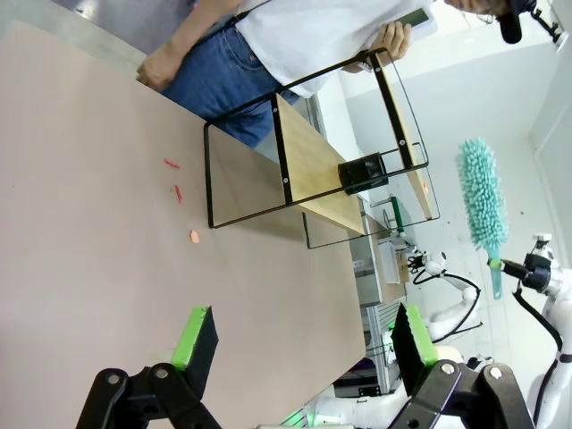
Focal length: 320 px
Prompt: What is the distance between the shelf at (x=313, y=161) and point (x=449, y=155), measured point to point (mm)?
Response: The segment joining the shelf at (x=313, y=161) and point (x=449, y=155) has a length of 3518 mm.

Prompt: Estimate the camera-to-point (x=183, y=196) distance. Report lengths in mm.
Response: The camera is separated from point (x=183, y=196) by 512 mm.

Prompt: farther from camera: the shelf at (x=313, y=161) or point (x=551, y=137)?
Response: Depth comparison of the shelf at (x=313, y=161) and point (x=551, y=137): the farther is point (x=551, y=137).

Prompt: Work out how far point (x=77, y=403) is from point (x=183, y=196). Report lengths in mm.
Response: The vector from point (x=77, y=403) to point (x=183, y=196) has a length of 357 mm.

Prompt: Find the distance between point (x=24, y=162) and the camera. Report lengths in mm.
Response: Point (x=24, y=162) sits 273 mm from the camera.

